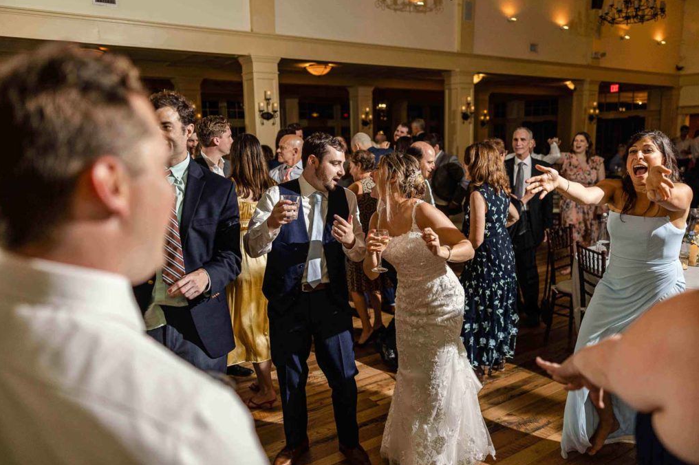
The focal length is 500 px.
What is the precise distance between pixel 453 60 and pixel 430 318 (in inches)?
371

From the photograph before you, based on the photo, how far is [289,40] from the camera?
8795 mm

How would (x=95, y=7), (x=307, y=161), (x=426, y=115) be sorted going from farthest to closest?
1. (x=426, y=115)
2. (x=95, y=7)
3. (x=307, y=161)

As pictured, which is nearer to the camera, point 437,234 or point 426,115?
point 437,234

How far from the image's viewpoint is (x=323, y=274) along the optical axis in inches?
98.6

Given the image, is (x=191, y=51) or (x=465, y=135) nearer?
(x=191, y=51)

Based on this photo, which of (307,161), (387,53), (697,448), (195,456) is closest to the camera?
(195,456)

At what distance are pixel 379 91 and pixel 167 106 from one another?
1282 cm

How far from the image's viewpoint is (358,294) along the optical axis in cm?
447

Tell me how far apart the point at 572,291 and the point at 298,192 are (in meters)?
2.67

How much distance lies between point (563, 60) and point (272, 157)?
9693 millimetres

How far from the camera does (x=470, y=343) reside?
3701 millimetres

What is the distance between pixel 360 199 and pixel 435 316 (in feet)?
6.54

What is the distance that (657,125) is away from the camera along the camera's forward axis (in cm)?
1665

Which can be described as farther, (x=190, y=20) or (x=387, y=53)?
(x=387, y=53)

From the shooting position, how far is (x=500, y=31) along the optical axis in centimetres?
1147

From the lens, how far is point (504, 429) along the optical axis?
3024 millimetres

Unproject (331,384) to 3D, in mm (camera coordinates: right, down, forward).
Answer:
(-92, 797, 2614)

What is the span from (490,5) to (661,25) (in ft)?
24.2

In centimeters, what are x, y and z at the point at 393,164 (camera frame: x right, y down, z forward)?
(24, -37, 270)

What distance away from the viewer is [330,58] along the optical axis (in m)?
9.29

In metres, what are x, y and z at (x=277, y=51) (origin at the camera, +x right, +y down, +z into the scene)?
(-1.25, -3.15, 8.71)

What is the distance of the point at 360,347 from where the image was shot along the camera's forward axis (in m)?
4.39
